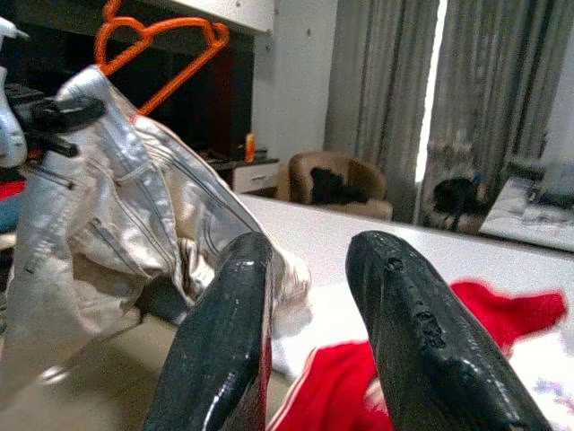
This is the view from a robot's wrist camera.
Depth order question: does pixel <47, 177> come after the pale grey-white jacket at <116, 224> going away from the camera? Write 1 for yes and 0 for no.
0

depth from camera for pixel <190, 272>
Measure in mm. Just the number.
487

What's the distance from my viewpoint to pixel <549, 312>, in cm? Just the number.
45.8

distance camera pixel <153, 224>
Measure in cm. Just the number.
46.0

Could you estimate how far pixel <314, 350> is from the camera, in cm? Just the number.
45.2

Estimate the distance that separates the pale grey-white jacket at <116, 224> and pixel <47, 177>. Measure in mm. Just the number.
96

